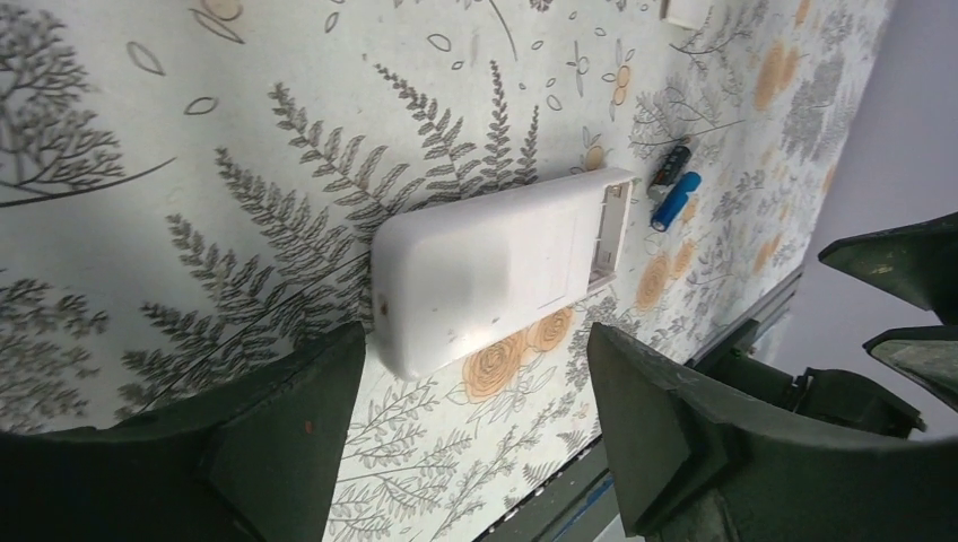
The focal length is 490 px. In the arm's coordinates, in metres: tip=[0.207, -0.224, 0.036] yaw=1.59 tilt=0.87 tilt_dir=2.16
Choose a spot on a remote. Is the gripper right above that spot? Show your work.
Remote: at (497, 265)
Going straight down, the gripper lands at: (452, 324)
Error right in the image ≈ 0.020 m
Error up in the image ≈ 0.015 m
Image right, in the arm's axes = (cos(yaw), sin(yaw)) = (cos(1.59), sin(1.59)) = (-0.019, 1.000)
Image up, in the arm's axes = (-sin(yaw), cos(yaw)) = (-1.000, -0.019)
Move = error right × image right + error up × image up = 0.020 × (-0.019, 1.000) + 0.015 × (-1.000, -0.019) = (-0.015, 0.020) m
New position = tip + move = (0.207, -0.224) + (-0.015, 0.020) = (0.192, -0.204) m
Distance to move = √((-0.015)² + 0.020²) = 0.025 m
Lined up (within 0.02 m)? 0.025 ≥ 0.02, so no
